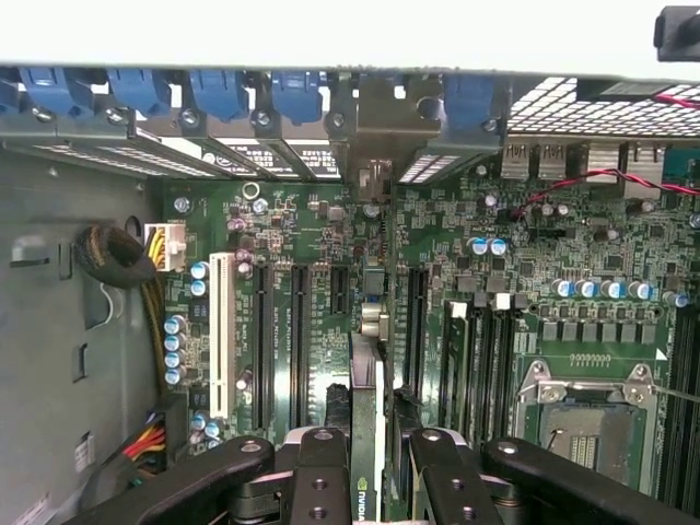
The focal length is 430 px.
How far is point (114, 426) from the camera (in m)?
0.200
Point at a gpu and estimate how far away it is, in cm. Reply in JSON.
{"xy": [369, 394], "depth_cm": 13.5}
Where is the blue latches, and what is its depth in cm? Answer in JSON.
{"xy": [219, 93], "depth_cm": 10.4}
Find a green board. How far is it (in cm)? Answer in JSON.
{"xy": [317, 219], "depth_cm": 22.6}
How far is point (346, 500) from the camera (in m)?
0.077
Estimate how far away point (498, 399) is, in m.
0.231
